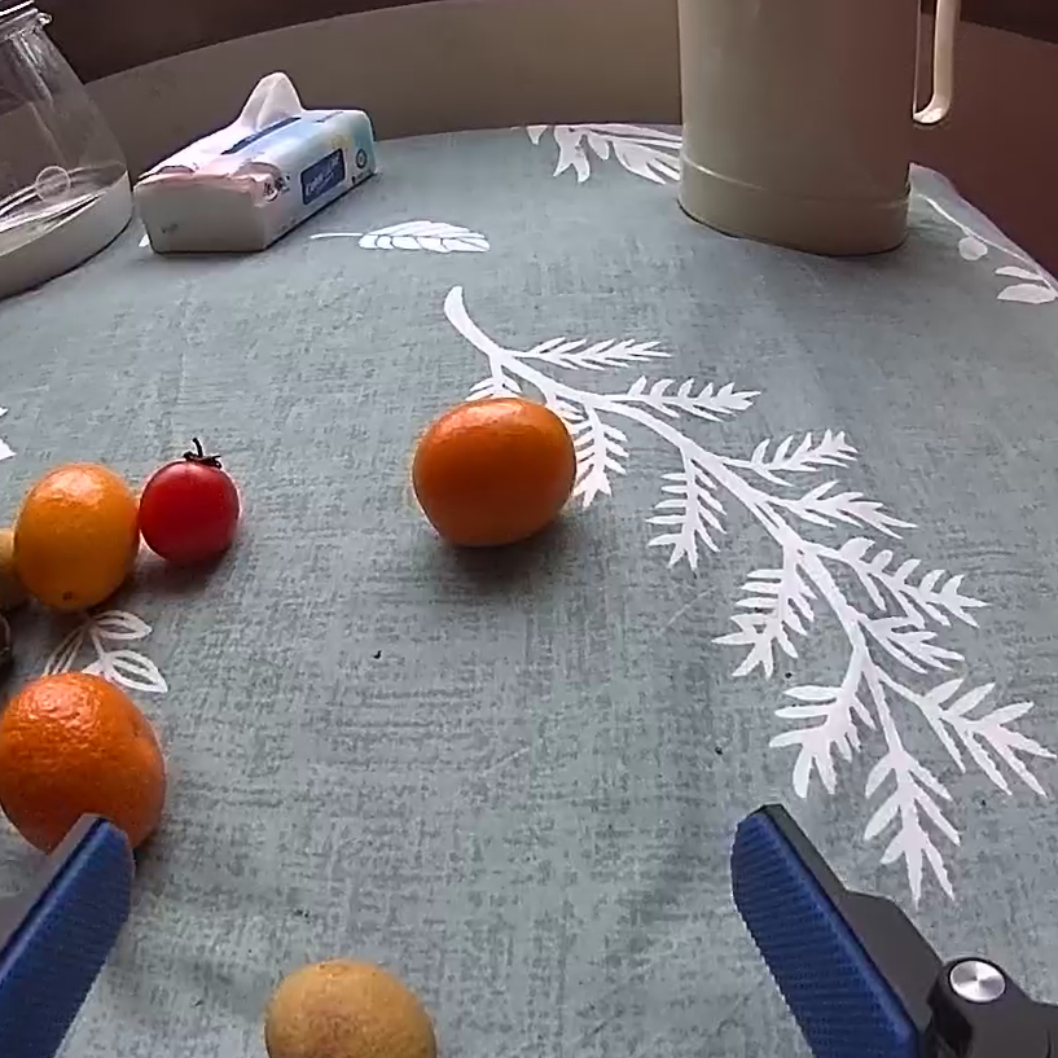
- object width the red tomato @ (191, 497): 30 millimeters
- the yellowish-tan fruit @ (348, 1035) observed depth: 108 millimeters
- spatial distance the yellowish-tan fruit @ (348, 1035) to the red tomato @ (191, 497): 152 millimeters
